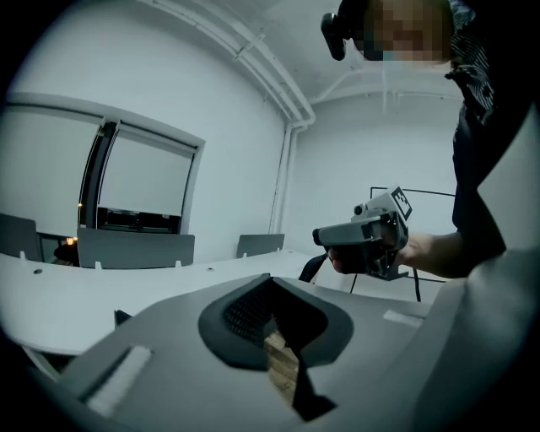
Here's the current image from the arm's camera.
The range from the camera to the point at (354,128) is 149 centimeters.
From where the picture was taken, the point at (326,142) is about 172 centimeters away.
The point at (318,212) lies at roughly 169 centimeters from the camera.
From the point at (346,214) to the point at (326,142) it is 115 centimeters.
From the point at (354,128) to the point at (159,183) it is 250 centimeters.
Measured in 3D, the distance from the point at (318,212) to the point at (212,271) is 146 centimeters.
Between the point at (212,271) and the point at (313,98), the one lying at greater depth is the point at (313,98).
